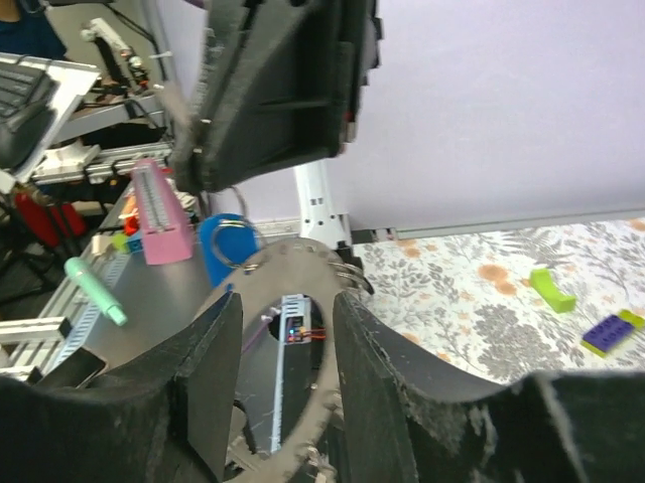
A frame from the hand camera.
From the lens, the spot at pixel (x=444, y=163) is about 88cm away.
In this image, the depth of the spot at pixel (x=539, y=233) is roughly 83cm.
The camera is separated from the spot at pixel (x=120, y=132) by 140cm.
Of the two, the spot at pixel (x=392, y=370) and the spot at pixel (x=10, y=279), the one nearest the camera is the spot at pixel (x=392, y=370).
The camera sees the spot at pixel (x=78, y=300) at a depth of 80cm.
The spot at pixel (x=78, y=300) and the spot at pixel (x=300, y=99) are 78cm apart.
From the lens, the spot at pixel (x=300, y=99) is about 19cm away.
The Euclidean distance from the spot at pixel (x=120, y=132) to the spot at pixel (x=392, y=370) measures 154cm.
